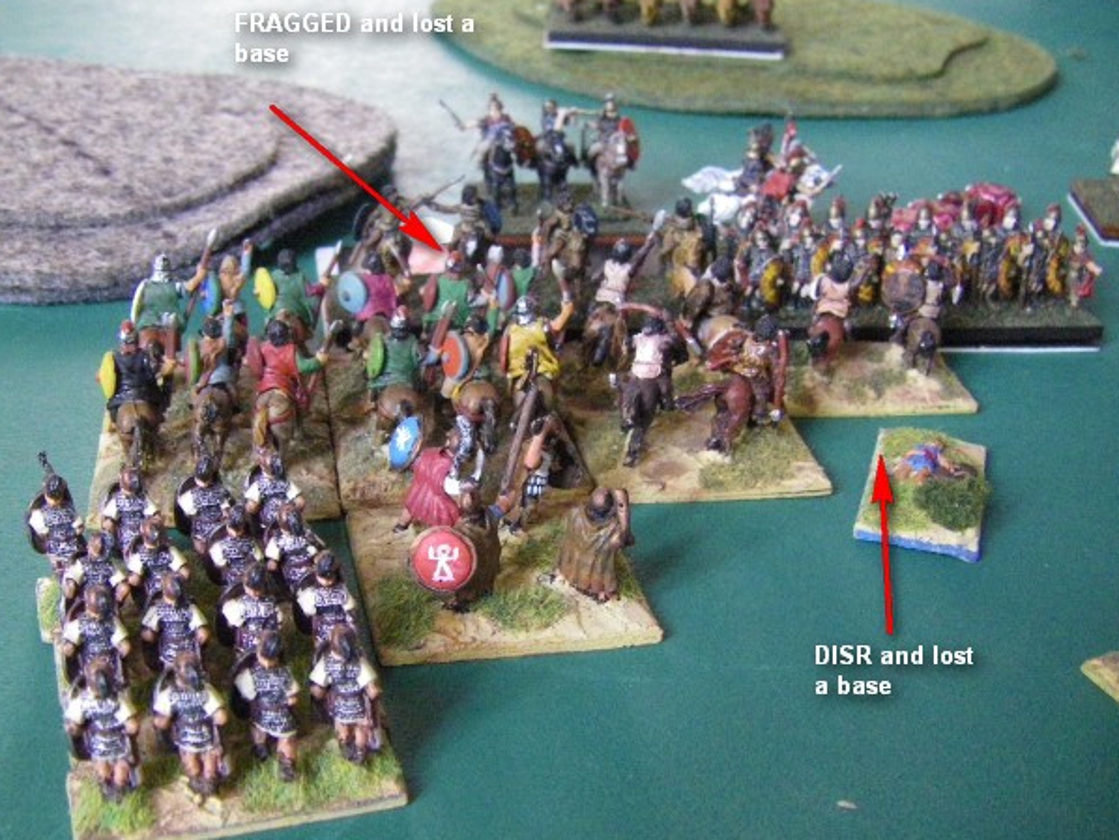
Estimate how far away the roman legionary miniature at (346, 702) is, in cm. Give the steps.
Edges: (325, 641), (379, 750)
Actual size ≈ 1.5 cm
Apparent size = √((379 - 325)² + (750 - 641)²) = 122 px
Focal length ≈ 1560 px
Distance = focal length × actual size / apparent size = 1560 × 1.5 / 122 = 19.2 cm
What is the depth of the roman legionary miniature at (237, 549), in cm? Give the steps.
Edges: (238, 504), (223, 593)
Actual size ≈ 1.3 cm
Apparent size = √((238 - 223)² + (593 - 504)²) = 90 px
Distance = focal length × actual size / apparent size = 1560 × 1.3 / 90 = 22.5 cm
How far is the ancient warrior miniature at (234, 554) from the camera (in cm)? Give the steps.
Edges: (238, 504), (225, 592)
Actual size ≈ 1.2 cm
Apparent size = √((238 - 225)² + (592 - 504)²) = 89 px
Distance = focal length × actual size / apparent size = 1560 × 1.2 / 89 = 21.0 cm
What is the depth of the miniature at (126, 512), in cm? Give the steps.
Edges: (128, 466), (120, 559)
Actual size ≈ 1.4 cm
Apparent size = √((128 - 120)² + (559 - 466)²) = 93 px
Distance = focal length × actual size / apparent size = 1560 × 1.4 / 93 = 23.5 cm
